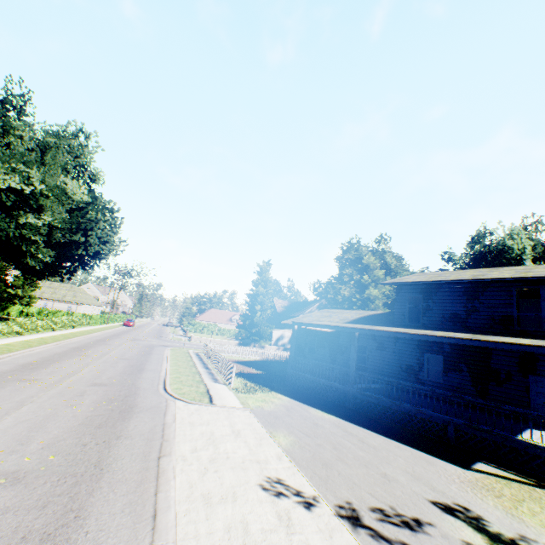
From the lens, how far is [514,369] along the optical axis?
46.3ft

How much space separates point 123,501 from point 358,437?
8510 mm

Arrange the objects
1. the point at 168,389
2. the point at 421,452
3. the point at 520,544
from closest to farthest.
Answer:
the point at 520,544, the point at 421,452, the point at 168,389

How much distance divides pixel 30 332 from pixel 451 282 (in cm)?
3418

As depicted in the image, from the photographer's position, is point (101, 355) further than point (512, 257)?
No

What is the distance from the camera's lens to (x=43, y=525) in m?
4.41

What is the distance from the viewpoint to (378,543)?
5.10 m

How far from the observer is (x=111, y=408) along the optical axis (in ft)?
32.6

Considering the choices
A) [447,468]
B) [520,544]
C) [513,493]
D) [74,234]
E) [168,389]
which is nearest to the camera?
[520,544]

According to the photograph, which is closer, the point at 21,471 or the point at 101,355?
the point at 21,471

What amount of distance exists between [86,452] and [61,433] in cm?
148

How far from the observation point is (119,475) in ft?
19.8

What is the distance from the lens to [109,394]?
11453 millimetres

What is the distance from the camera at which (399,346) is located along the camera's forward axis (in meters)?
18.7

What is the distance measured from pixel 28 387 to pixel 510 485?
17.4 metres

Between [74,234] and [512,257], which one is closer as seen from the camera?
[74,234]

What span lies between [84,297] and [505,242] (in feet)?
317

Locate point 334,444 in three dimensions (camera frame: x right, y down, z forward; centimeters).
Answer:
(218, 605, 961)

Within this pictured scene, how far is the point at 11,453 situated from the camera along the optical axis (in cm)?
629

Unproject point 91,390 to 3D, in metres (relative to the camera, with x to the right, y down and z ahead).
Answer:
(-7.78, 5.07, 11.72)

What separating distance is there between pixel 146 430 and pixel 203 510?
4.16m

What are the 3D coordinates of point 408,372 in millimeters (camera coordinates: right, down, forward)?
(8925, 6575, 17906)

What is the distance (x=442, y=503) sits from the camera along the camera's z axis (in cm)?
677
